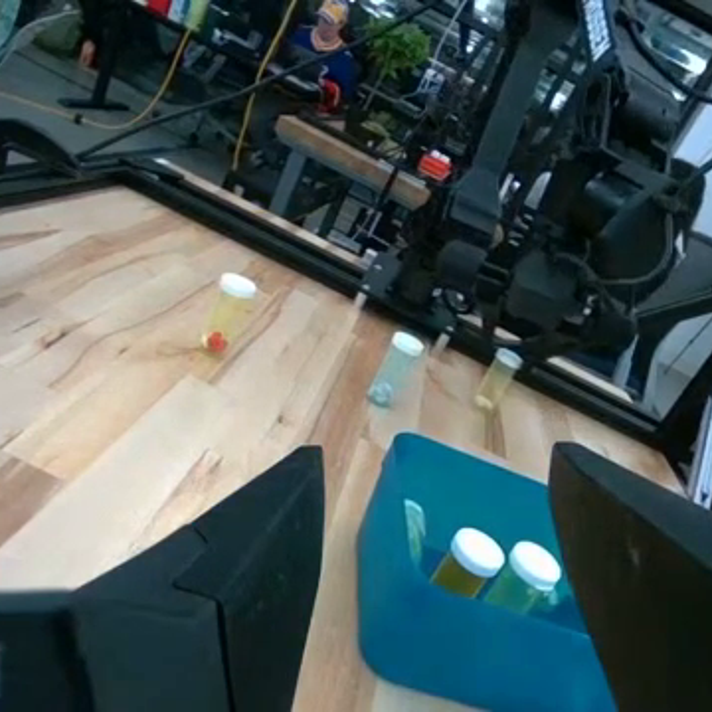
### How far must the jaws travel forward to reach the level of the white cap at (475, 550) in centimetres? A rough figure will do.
17 centimetres

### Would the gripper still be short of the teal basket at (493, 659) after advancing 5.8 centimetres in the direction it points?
yep

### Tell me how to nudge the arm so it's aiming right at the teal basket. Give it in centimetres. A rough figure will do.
right by 4 centimetres, down by 18 centimetres

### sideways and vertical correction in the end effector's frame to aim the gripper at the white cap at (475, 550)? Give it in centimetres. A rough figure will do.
right by 3 centimetres, down by 14 centimetres

